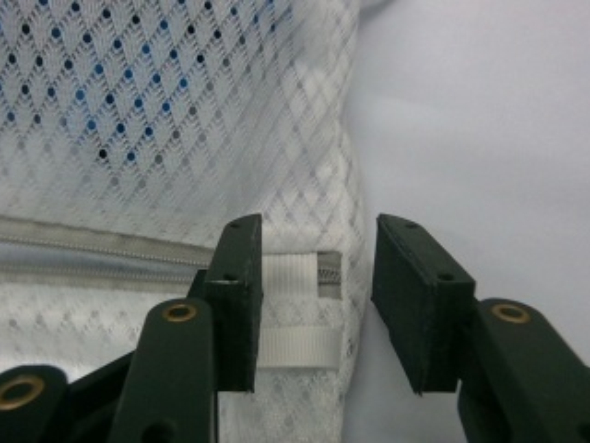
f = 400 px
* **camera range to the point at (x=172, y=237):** 11.2cm
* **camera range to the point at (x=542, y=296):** 11.3cm
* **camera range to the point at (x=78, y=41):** 11.6cm
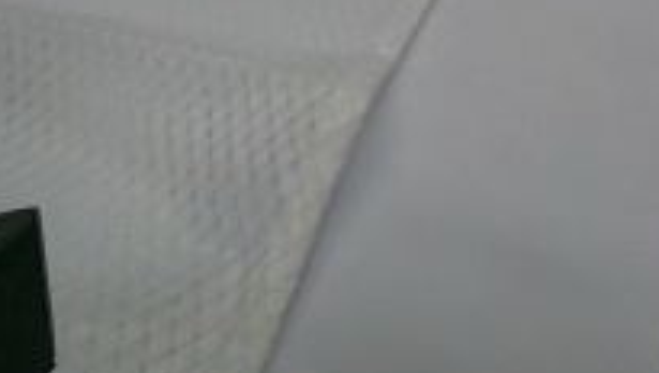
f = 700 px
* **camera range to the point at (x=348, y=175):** 20.8cm
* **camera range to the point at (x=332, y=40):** 24.9cm
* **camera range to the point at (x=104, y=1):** 25.5cm
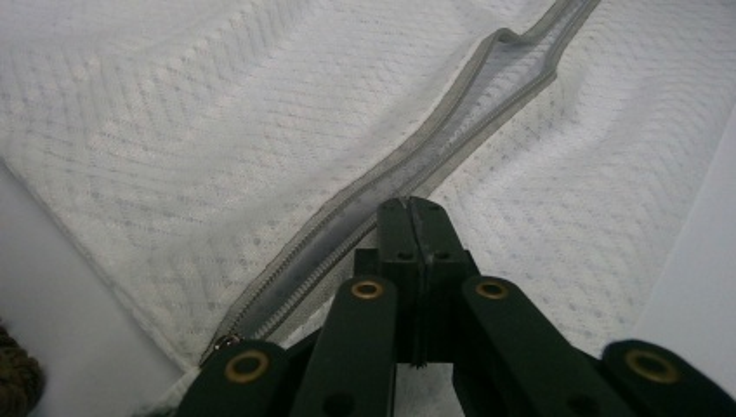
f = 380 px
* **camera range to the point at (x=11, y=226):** 11.6cm
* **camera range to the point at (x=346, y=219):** 10.6cm
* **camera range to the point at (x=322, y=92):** 14.6cm
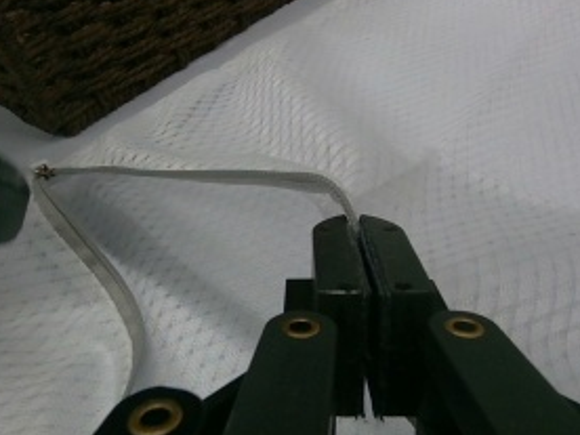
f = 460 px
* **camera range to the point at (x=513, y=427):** 4.9cm
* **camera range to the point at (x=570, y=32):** 27.3cm
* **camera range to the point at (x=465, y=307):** 15.9cm
